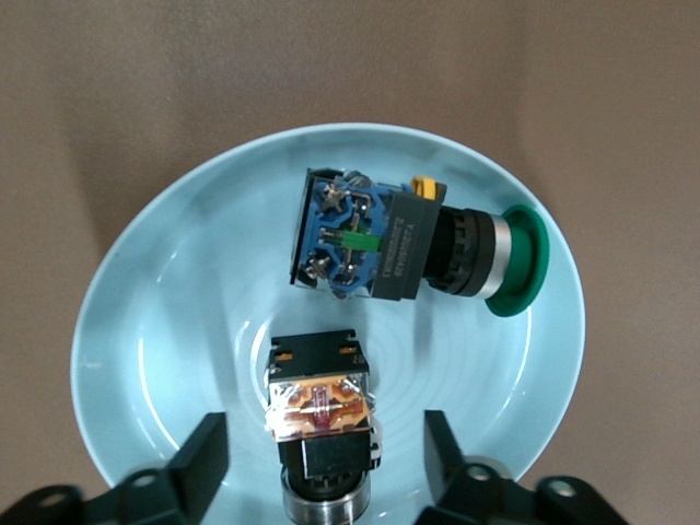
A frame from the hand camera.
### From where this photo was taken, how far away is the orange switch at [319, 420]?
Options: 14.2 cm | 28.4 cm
14.2 cm

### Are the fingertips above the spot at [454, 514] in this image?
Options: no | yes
yes

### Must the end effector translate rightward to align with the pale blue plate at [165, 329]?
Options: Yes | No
No

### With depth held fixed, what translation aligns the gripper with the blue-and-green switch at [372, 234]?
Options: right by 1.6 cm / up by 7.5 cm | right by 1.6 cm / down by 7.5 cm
right by 1.6 cm / up by 7.5 cm

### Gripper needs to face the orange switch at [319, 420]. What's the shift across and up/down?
Left by 0.1 cm / up by 1.3 cm.

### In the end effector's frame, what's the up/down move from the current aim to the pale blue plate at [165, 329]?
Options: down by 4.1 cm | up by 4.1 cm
up by 4.1 cm

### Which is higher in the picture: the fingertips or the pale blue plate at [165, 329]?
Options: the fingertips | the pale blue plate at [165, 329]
the pale blue plate at [165, 329]

